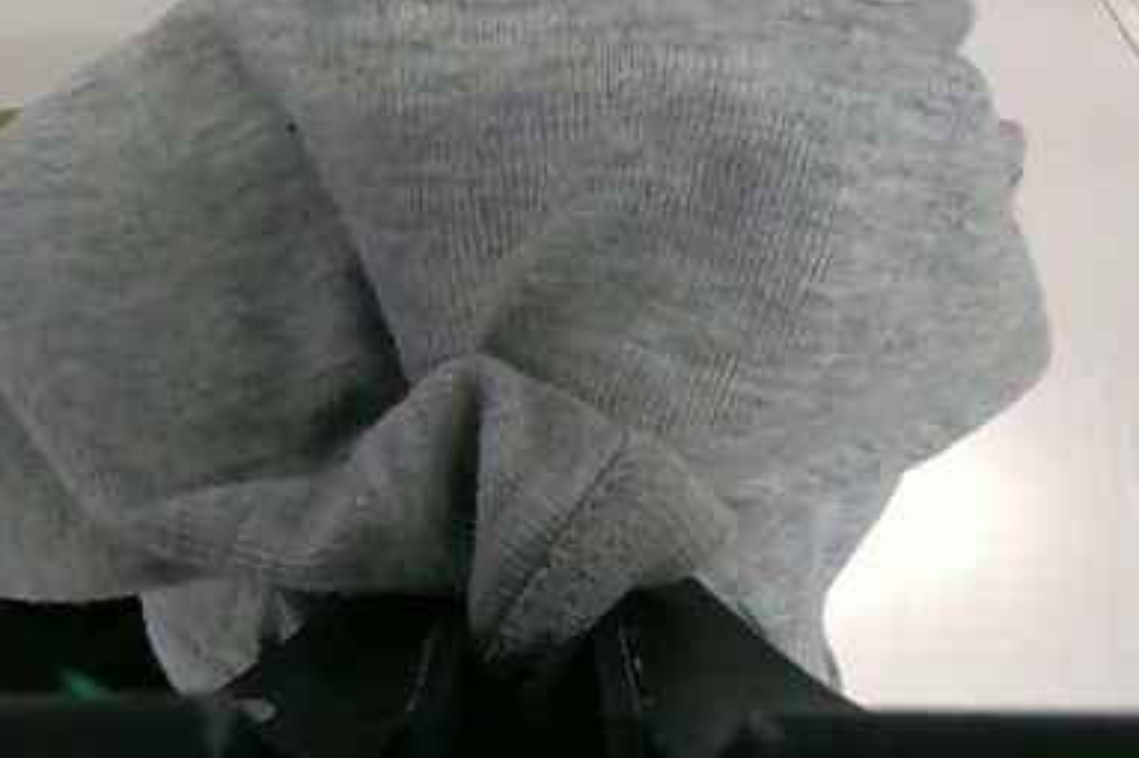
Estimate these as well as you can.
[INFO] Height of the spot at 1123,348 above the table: 0.0 inches
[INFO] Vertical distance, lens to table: 20.8 inches
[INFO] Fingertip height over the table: 14.8 inches
